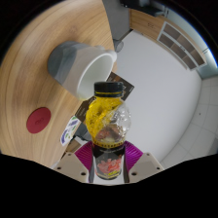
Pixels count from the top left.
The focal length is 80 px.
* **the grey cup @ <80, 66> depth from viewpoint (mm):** 84
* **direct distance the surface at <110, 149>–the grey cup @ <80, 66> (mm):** 110
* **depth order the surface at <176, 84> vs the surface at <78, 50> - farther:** surface at <176, 84>
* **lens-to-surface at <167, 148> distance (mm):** 1511
